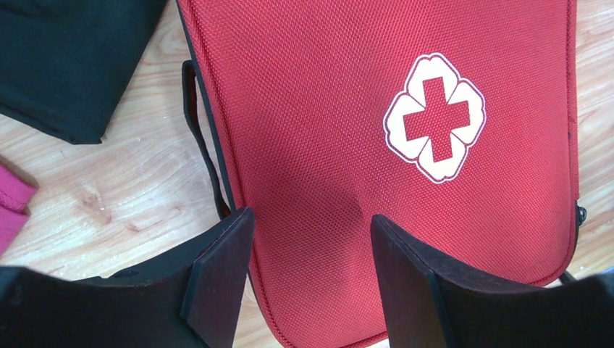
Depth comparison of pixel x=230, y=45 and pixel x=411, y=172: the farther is pixel x=411, y=172.
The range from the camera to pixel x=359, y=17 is 14.3 centimetres.
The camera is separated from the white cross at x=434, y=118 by 16.2 centimetres.
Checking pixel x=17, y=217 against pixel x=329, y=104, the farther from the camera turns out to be pixel x=17, y=217.
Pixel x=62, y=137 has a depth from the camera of 21.0 centimetres.
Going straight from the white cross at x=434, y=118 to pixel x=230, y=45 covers 10.6 centimetres.
